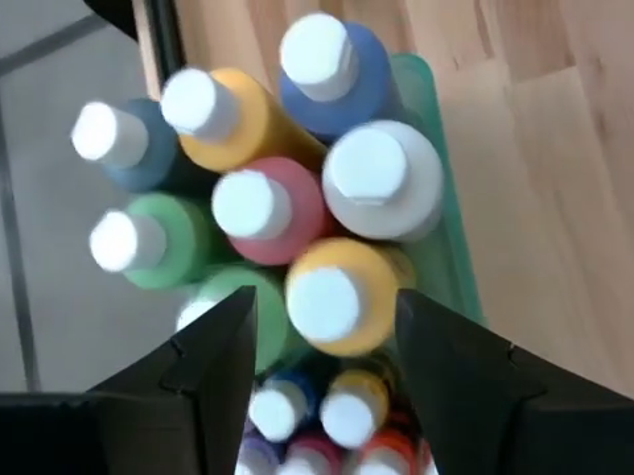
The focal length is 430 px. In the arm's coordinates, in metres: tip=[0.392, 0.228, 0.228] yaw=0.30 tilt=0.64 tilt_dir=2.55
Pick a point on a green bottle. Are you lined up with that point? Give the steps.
Green bottle: at (159, 242)
Where the gripper would land if it went straight down: (386, 308)
Error right in the image ≈ -0.102 m
Error up in the image ≈ 0.030 m
Image right, in the arm's axes = (cos(yaw), sin(yaw)) = (cos(0.30), sin(0.30)) = (0.955, 0.296)
Image up, in the arm's axes = (-sin(yaw), cos(yaw)) = (-0.296, 0.955)
Move = error right · image right + error up · image up = -0.102 · (0.955, 0.296) + 0.030 · (-0.296, 0.955) = (-0.106, -0.002) m
Target = tip + move = (0.392, 0.228) + (-0.106, -0.002) = (0.286, 0.226) m
Length of the move = √((-0.106)² + (-0.002)²) = 0.106 m
Lined up (within 0.02 m)? 0.106 ≥ 0.02, so no
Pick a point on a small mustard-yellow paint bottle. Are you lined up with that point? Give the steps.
Small mustard-yellow paint bottle: at (231, 124)
Where the gripper would land if it went straight down: (386, 308)
Error right in the image ≈ -0.064 m
Error up in the image ≈ 0.081 m
Image right, in the arm's axes = (cos(yaw), sin(yaw)) = (cos(0.30), sin(0.30)) = (0.955, 0.296)
Image up, in the arm's axes = (-sin(yaw), cos(yaw)) = (-0.296, 0.955)
Move = error right · image right + error up · image up = -0.064 · (0.955, 0.296) + 0.081 · (-0.296, 0.955) = (-0.085, 0.058) m
Target = tip + move = (0.392, 0.228) + (-0.085, 0.058) = (0.307, 0.286) m
Length of the move = √((-0.085)² + 0.058²) = 0.103 m
Lined up (within 0.02 m)? 0.103 ≥ 0.02, so no
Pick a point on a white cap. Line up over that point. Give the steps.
White cap: at (320, 65)
Where the gripper would land if it went straight down: (386, 308)
Error right in the image ≈ -0.014 m
Error up in the image ≈ 0.089 m
Image right, in the arm's axes = (cos(yaw), sin(yaw)) = (cos(0.30), sin(0.30)) = (0.955, 0.296)
Image up, in the arm's axes = (-sin(yaw), cos(yaw)) = (-0.296, 0.955)
Move = error right · image right + error up · image up = -0.014 · (0.955, 0.296) + 0.089 · (-0.296, 0.955) = (-0.040, 0.081) m
Target = tip + move = (0.392, 0.228) + (-0.040, 0.081) = (0.352, 0.309) m
Length of the move = √((-0.040)² + 0.081²) = 0.090 m
Already lined up (within 0.02 m)? 0.090 ≥ 0.02, so no
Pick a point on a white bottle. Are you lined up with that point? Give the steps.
White bottle: at (382, 172)
Where the gripper would land if it went straight down: (386, 308)
Error right in the image ≈ 0.005 m
Error up in the image ≈ 0.048 m
Image right, in the arm's axes = (cos(yaw), sin(yaw)) = (cos(0.30), sin(0.30)) = (0.955, 0.296)
Image up, in the arm's axes = (-sin(yaw), cos(yaw)) = (-0.296, 0.955)
Move = error right · image right + error up · image up = 0.005 · (0.955, 0.296) + 0.048 · (-0.296, 0.955) = (-0.009, 0.047) m
Target = tip + move = (0.392, 0.228) + (-0.009, 0.047) = (0.383, 0.275) m
Length of the move = √((-0.009)² + 0.047²) = 0.048 m
Lined up (within 0.02 m)? 0.048 ≥ 0.02, so no
